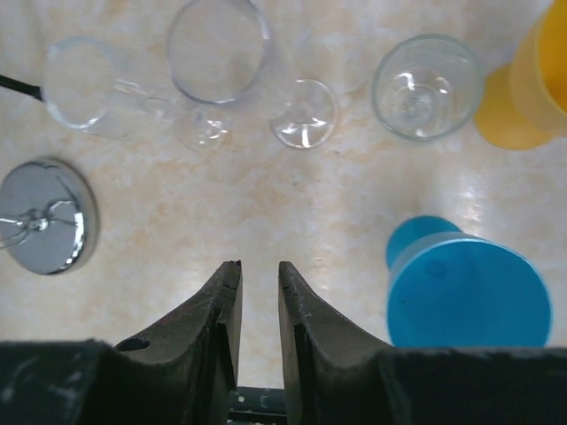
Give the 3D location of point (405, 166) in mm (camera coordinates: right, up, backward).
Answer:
(114, 43, -363)

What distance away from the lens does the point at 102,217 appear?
0.456m

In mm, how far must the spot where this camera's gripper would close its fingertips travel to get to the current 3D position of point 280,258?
255

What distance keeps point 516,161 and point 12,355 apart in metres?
0.386

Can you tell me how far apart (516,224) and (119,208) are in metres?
0.415

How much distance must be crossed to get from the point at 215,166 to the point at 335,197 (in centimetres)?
13.2

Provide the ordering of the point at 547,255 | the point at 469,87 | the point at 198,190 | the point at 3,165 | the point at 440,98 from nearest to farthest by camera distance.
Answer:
the point at 469,87 < the point at 440,98 < the point at 547,255 < the point at 198,190 < the point at 3,165

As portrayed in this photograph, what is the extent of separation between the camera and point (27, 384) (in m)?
0.030

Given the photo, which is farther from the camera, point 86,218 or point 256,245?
point 86,218

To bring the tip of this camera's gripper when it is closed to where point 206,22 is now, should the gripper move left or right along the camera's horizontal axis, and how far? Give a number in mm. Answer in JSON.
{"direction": "left", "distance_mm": 26}

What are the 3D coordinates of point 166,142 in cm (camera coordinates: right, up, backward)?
(-13.2, 7.8, -42.5)

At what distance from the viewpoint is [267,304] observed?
41.1 centimetres

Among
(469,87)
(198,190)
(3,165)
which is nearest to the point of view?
(469,87)

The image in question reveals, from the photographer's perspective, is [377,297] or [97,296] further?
[97,296]

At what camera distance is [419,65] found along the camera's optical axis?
0.268 metres

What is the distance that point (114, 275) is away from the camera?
45.8 centimetres

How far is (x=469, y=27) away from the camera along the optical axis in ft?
1.115

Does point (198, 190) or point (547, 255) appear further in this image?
point (198, 190)

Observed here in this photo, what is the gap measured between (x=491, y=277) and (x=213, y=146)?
28.8cm

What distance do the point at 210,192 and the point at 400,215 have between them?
0.199m

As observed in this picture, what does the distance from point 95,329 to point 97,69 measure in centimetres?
36.0

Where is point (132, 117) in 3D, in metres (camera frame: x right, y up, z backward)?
(-0.109, 0.069, -0.271)

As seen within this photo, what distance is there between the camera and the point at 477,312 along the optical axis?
0.240 metres

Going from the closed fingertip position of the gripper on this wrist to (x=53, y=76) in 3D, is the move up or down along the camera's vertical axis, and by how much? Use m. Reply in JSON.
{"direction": "up", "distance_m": 0.110}

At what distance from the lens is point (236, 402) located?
0.430 meters

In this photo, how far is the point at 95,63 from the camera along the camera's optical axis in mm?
235

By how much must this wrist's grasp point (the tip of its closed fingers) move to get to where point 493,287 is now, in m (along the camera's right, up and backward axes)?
(0.134, -0.023, -0.082)
